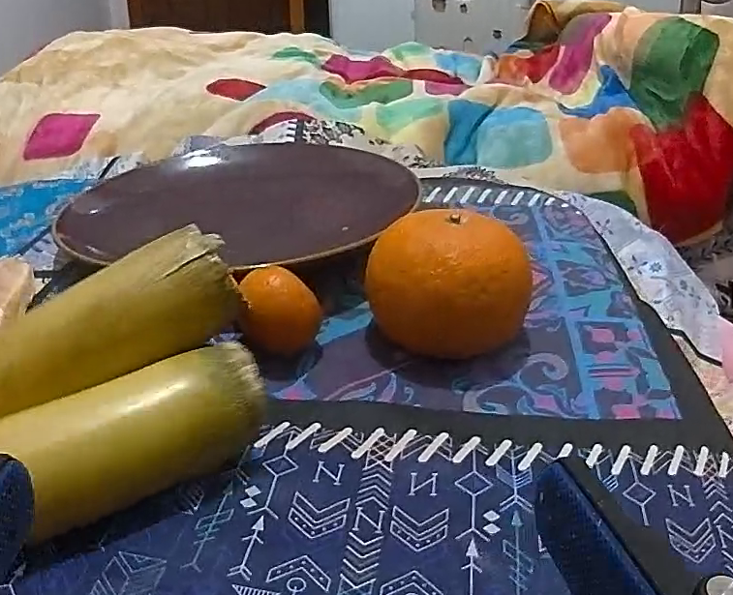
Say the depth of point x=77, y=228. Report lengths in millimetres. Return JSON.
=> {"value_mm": 286}
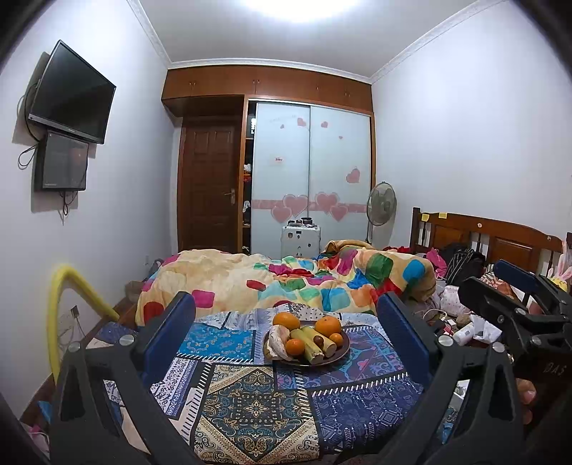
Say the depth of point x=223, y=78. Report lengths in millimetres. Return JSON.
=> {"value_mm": 1997}
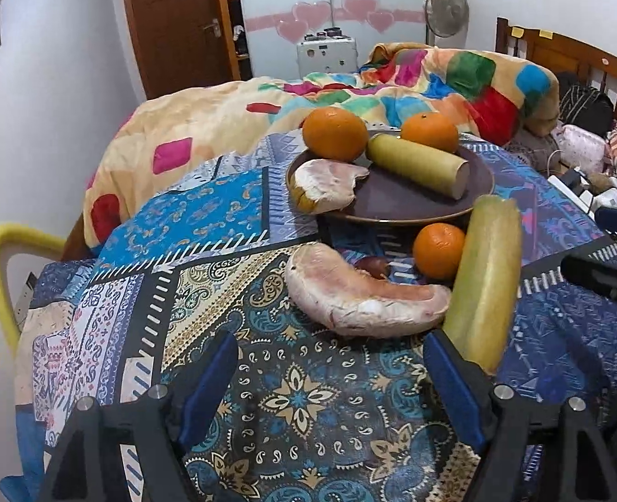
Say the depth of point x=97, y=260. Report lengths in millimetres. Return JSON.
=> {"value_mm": 257}
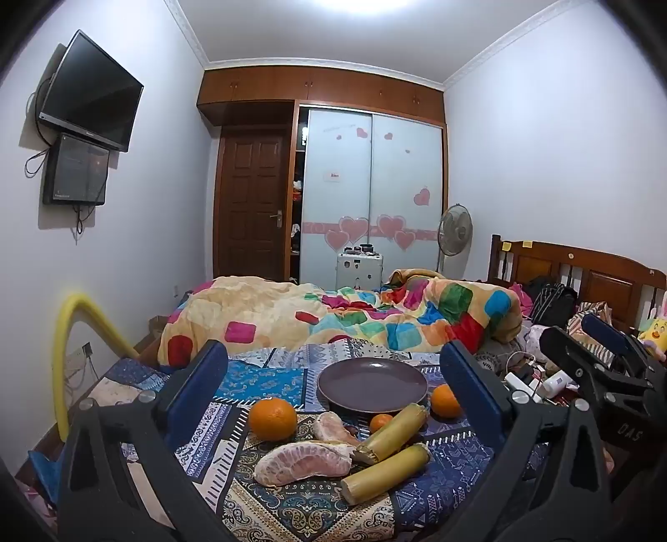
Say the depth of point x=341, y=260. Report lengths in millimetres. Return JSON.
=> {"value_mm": 2004}
